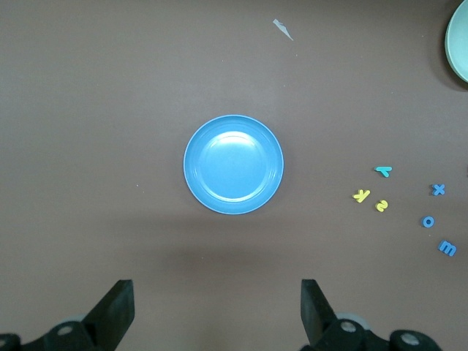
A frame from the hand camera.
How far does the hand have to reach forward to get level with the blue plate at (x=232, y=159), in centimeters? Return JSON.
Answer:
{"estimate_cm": 41.9}
